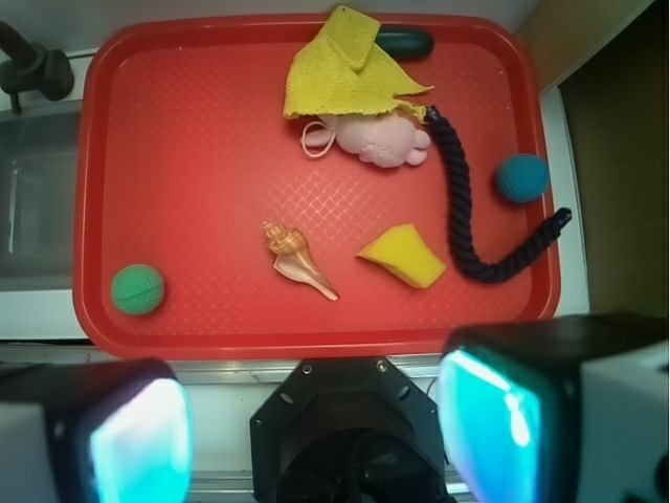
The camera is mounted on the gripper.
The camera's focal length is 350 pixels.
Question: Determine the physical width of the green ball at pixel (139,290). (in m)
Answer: Approximately 0.038 m

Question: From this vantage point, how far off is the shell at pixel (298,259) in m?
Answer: Approximately 0.273 m

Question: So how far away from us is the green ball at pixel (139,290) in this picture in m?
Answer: Approximately 0.260 m

